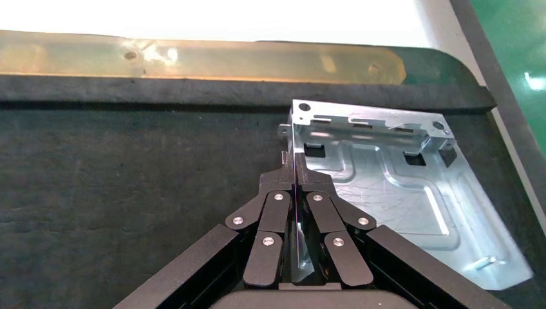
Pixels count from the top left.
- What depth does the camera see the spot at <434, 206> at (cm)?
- 16.6 cm
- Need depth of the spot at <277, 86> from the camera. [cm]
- 18.6 cm
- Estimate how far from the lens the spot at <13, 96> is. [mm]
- 155 mm
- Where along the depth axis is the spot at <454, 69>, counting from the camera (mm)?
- 253 mm
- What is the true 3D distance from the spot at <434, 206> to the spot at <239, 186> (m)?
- 0.116 m
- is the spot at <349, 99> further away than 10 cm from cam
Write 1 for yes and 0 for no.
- 1
